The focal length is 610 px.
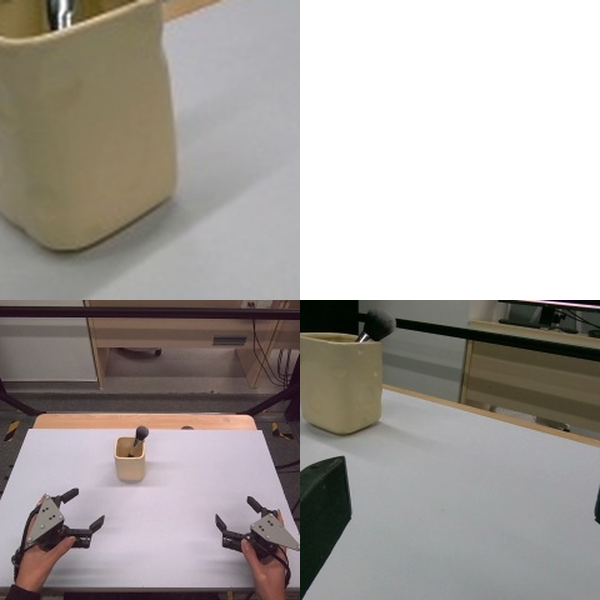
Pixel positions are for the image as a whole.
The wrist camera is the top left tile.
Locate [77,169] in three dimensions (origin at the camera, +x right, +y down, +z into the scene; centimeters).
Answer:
(-3.1, 0.8, 26.7)

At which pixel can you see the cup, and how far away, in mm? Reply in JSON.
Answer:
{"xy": [63, 110], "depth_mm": 250}

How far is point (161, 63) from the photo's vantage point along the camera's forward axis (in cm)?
27.7

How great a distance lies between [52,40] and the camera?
23.3 centimetres

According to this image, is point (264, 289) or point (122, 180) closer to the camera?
point (264, 289)

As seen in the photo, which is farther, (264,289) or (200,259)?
(200,259)

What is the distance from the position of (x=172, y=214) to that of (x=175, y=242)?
2.2cm

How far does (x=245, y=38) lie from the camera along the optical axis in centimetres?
51.1

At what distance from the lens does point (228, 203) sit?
12.40 inches

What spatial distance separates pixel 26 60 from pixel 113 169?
0.07m

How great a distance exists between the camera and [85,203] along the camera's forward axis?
279 mm

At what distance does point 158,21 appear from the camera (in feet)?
0.87

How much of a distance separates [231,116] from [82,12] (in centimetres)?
12.9

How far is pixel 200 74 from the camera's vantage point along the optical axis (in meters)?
0.46

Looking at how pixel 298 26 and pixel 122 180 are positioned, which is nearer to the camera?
pixel 122 180

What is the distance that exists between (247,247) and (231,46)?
252mm

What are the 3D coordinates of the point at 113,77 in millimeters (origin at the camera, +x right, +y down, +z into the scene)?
(-15, -31, 260)

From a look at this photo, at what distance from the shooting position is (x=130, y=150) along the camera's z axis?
0.28 metres
